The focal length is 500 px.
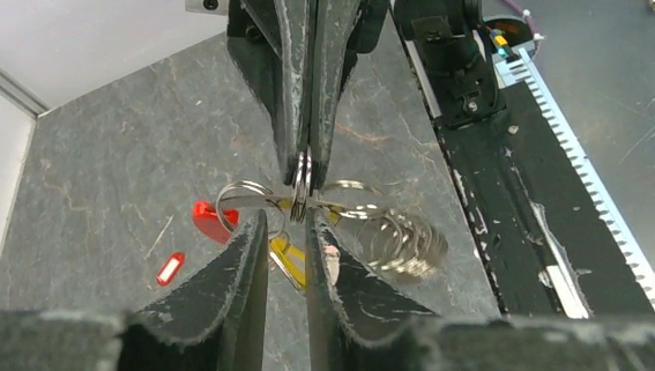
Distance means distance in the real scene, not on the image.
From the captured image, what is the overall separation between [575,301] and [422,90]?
0.991 ft

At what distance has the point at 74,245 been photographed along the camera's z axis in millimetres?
723

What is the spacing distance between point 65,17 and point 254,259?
0.894 meters

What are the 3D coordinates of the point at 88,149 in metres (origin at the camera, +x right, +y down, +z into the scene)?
(-0.412, -0.061, 0.826)

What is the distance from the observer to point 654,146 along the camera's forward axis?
1.654 ft

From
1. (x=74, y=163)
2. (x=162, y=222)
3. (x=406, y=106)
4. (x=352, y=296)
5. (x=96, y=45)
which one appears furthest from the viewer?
(x=96, y=45)

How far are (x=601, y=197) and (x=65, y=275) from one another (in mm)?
682

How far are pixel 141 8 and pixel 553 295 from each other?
75.6cm

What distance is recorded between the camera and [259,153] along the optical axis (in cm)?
68.3

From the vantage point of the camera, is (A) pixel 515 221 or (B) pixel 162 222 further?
(B) pixel 162 222

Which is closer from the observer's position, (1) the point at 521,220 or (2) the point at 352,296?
(2) the point at 352,296

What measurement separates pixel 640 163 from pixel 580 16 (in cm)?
20.9

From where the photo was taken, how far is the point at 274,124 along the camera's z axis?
158 millimetres

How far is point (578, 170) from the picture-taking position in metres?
0.518

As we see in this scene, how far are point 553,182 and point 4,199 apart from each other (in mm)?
855

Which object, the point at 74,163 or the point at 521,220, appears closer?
the point at 521,220

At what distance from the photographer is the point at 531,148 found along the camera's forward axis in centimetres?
54.6

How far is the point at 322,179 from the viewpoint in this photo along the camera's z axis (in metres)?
0.144

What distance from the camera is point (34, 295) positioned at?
0.703m

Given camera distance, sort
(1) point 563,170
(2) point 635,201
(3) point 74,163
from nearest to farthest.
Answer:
(2) point 635,201
(1) point 563,170
(3) point 74,163

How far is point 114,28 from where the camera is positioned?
0.853 metres

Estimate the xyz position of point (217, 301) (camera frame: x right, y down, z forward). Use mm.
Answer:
(-18, 19, 83)

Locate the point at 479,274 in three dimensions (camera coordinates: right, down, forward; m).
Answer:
(0.148, 0.086, 0.505)
